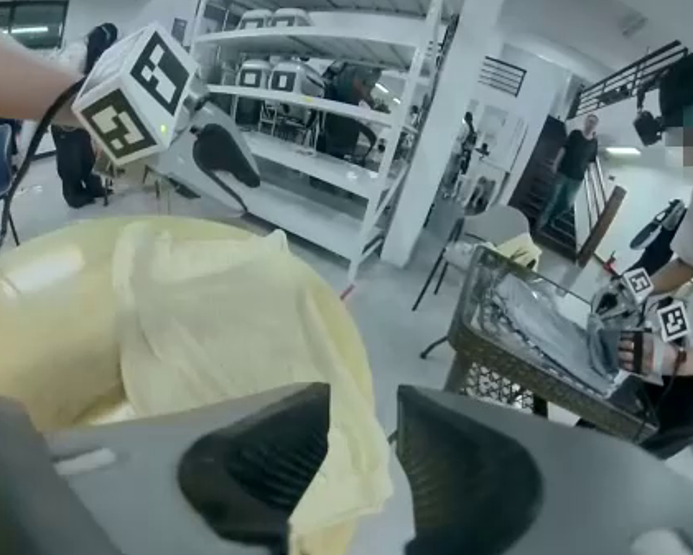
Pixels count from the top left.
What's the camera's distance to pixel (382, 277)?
1.85 metres
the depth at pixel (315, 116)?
1.95 metres
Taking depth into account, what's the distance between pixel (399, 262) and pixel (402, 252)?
0.10 metres
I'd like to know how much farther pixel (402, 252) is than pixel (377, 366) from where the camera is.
0.77 metres
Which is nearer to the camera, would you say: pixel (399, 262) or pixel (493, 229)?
pixel (493, 229)
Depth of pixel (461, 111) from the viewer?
1.36 metres
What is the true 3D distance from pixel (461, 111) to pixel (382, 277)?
1.32 metres
